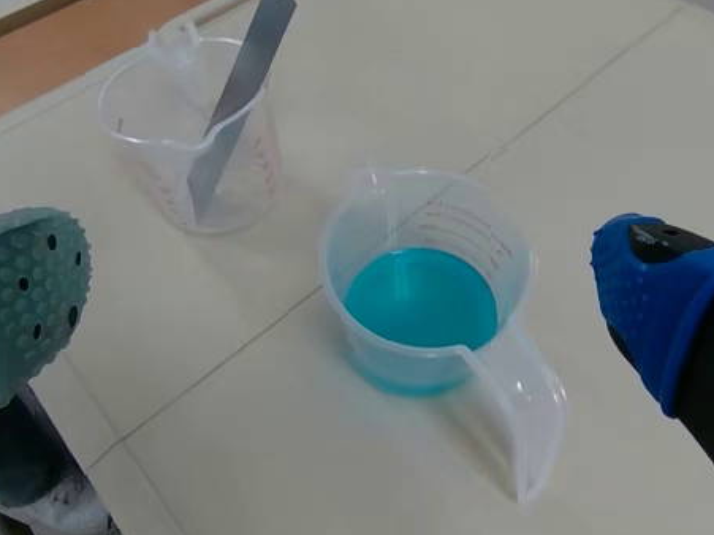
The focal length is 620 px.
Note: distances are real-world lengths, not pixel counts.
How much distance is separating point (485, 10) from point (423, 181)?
27.6cm

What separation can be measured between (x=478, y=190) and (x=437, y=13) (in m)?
0.274

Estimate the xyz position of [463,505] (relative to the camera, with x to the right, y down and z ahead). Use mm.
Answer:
(51, 113, 300)

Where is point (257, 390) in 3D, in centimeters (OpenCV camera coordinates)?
(-5.2, 6.4, 33.8)

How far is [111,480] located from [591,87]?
39.7 centimetres

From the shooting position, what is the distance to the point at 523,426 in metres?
0.248

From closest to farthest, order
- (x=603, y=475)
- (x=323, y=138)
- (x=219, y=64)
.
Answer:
(x=603, y=475) < (x=219, y=64) < (x=323, y=138)

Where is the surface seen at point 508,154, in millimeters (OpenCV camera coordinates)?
(103, -77, 412)

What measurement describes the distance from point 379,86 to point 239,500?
0.971 feet

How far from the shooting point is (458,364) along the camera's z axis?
0.270m

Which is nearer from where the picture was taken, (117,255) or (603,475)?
(603,475)

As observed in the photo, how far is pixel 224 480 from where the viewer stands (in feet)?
1.035

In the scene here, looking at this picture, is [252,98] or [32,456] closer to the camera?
[252,98]

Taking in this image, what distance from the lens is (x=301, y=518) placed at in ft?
0.995

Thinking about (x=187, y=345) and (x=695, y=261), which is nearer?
(x=695, y=261)

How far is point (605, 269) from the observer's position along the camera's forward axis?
0.107m

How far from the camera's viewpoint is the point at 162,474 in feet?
1.047

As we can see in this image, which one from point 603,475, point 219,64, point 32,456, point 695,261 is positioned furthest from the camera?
point 32,456

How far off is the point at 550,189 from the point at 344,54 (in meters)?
0.197

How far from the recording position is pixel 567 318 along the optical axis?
345 mm

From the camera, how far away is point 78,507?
3.693 feet

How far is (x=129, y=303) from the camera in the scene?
0.372 meters

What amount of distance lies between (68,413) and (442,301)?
20.6 cm
